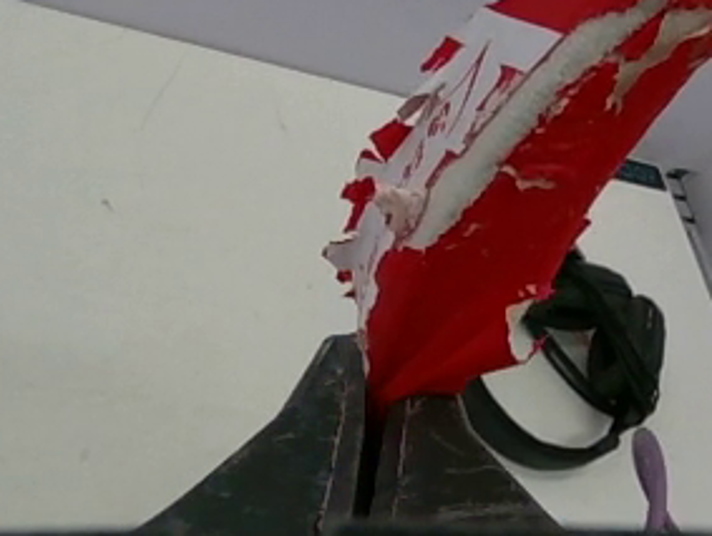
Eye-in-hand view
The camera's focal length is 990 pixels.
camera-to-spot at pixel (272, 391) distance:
662 millimeters
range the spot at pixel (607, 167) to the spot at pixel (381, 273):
29 millimeters
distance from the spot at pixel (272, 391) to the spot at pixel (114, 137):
214 millimeters
